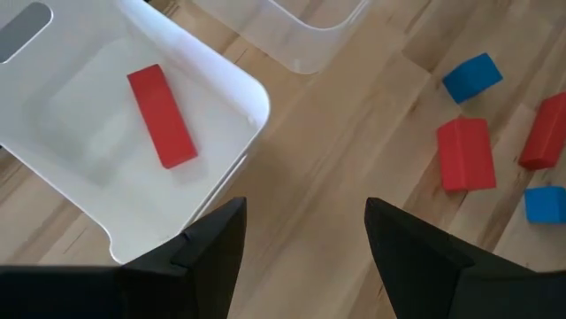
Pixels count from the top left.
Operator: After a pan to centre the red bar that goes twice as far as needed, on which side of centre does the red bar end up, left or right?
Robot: right
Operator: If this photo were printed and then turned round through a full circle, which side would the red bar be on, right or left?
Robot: left
